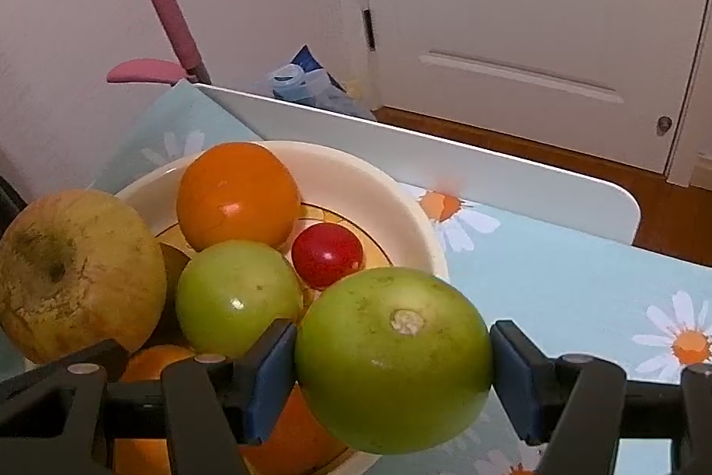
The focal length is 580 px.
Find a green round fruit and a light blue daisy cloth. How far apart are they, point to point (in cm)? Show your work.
Green round fruit: at (391, 349), depth ≈ 11.7 cm
Light blue daisy cloth: at (560, 304), depth ≈ 25.9 cm
Difference across the image ≈ 8.2 cm
Depth difference = 25.9 − 11.7 = 14.2 cm
Total distance = √(difference across the image² + depth difference²) = √(8.2² + 14.2²) = 16.4 cm
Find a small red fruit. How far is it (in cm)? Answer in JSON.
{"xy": [327, 251], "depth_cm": 25.8}
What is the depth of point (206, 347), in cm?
21.7
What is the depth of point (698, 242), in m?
1.16
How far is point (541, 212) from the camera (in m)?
0.28
